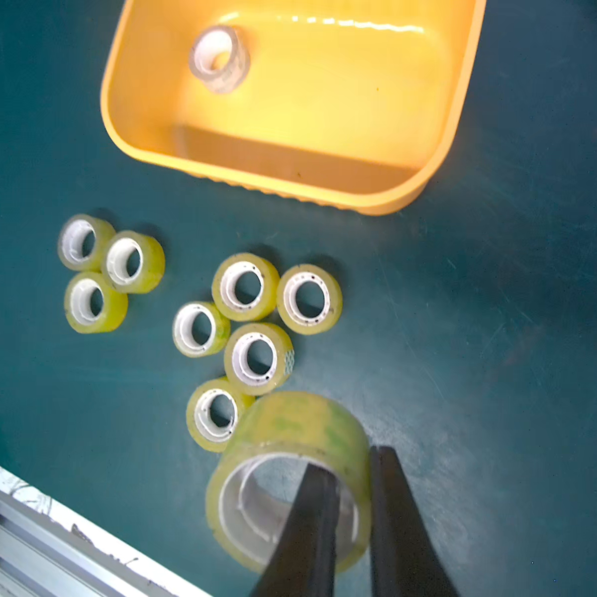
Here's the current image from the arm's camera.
Before I do anything, I need to know how wide the end tape roll at (x=85, y=322) is.
A. 0.024 metres B. 0.051 metres
Answer: B
From the camera, how far is the end tape roll at (x=85, y=322)?
A. 0.278 metres B. 0.138 metres C. 0.069 metres D. 0.558 metres
Answer: A
